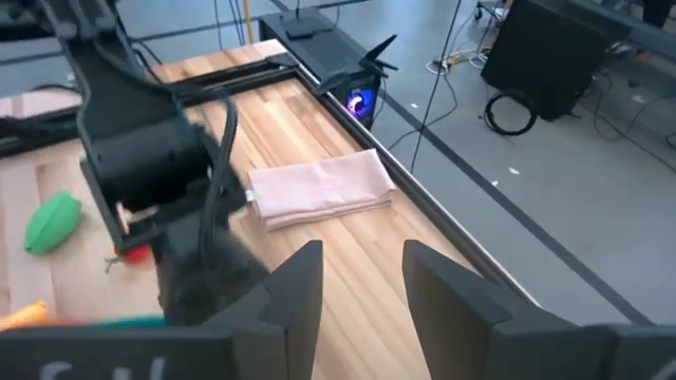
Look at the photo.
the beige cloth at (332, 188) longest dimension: 23 centimeters.
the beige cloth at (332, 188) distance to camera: 59 centimeters.
